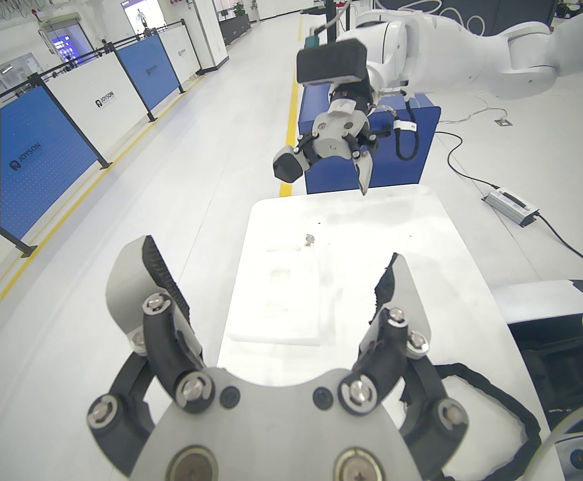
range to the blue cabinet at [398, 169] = 73.9 cm
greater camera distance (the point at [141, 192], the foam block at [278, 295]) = The point at [141, 192]
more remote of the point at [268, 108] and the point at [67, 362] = The point at [268, 108]
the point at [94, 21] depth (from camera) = 363.7 cm
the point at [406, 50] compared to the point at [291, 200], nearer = The point at [406, 50]
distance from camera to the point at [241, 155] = 227.6 cm
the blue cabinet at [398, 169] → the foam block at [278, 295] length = 60.6 cm
